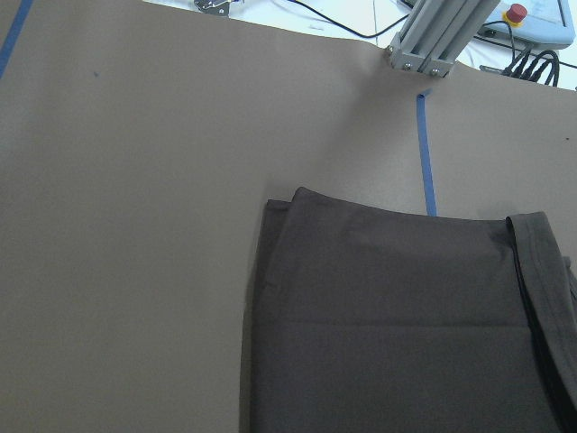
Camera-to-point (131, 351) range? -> about 295 millimetres
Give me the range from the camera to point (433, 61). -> about 448 millimetres
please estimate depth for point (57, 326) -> about 292 millimetres
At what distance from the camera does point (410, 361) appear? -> about 335 millimetres
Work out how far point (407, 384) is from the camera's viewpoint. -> about 327 millimetres
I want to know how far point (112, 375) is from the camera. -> about 286 millimetres
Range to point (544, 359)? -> about 360 millimetres
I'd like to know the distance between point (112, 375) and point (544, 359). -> about 350 millimetres
